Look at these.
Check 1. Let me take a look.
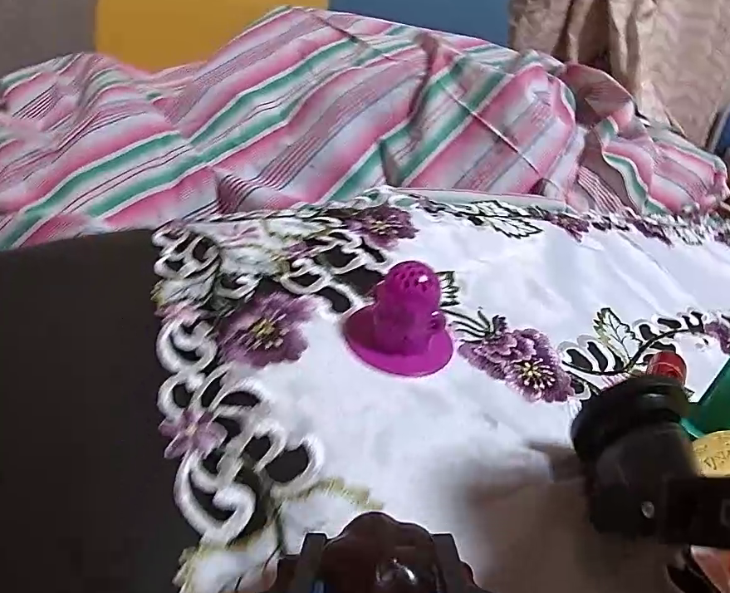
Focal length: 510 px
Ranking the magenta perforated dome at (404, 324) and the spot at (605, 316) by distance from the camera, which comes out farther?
the spot at (605, 316)
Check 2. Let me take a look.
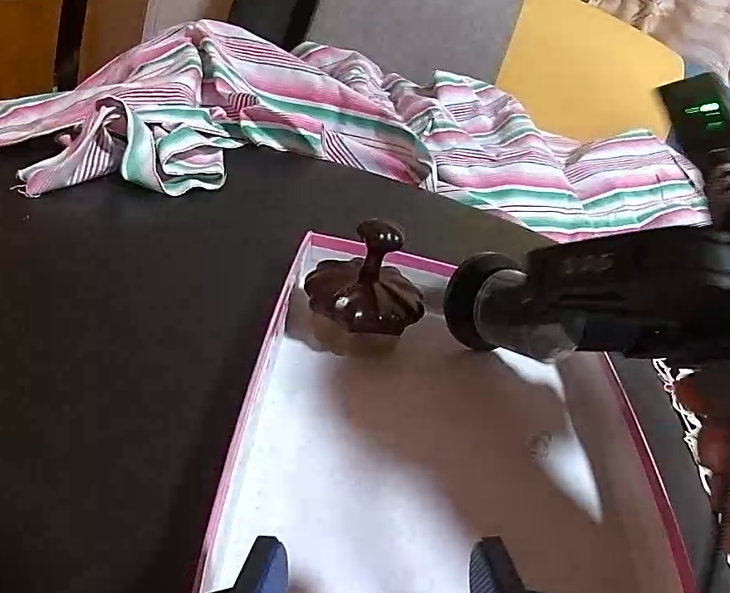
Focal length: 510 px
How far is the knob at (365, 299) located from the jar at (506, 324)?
about 70 mm
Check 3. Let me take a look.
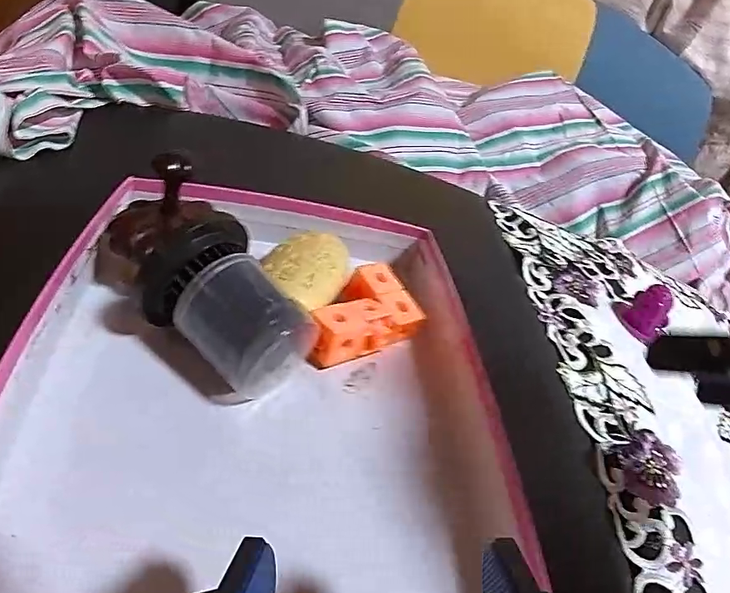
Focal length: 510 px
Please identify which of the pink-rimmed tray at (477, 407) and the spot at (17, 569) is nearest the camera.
the spot at (17, 569)
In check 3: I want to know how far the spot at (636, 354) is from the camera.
about 362 mm
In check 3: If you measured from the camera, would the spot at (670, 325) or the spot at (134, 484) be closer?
the spot at (134, 484)
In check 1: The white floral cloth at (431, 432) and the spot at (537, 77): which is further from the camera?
the spot at (537, 77)
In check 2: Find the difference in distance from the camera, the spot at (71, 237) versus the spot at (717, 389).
about 161 mm
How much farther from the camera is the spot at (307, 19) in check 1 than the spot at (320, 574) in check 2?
502 mm
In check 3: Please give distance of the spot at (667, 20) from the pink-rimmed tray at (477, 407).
about 1253 mm
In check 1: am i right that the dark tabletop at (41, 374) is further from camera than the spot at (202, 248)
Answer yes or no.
no
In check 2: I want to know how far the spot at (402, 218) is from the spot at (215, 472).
about 305 mm
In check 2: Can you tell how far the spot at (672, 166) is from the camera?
about 788 mm
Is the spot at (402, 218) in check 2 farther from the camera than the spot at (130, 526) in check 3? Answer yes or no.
yes
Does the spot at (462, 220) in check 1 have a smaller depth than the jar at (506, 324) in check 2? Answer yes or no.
no
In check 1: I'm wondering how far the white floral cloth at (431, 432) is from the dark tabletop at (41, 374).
about 193 mm
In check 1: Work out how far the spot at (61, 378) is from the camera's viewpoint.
about 216 mm
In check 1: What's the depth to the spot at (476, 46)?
about 842 mm
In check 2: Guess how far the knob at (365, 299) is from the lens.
about 253 mm
